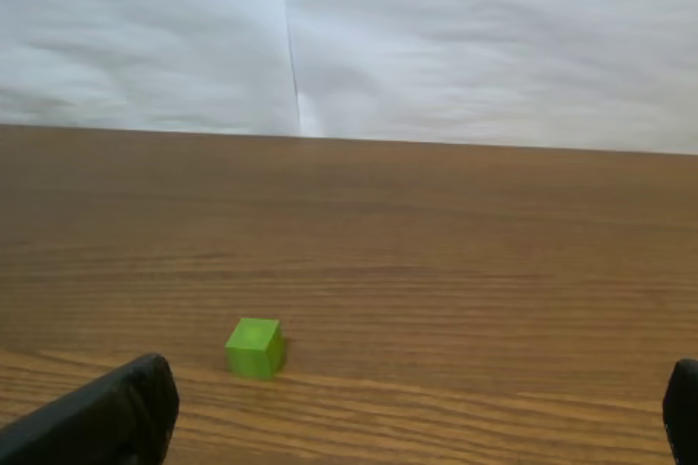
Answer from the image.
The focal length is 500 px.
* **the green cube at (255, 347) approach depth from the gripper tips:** 140 millimeters
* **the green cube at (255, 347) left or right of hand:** Left
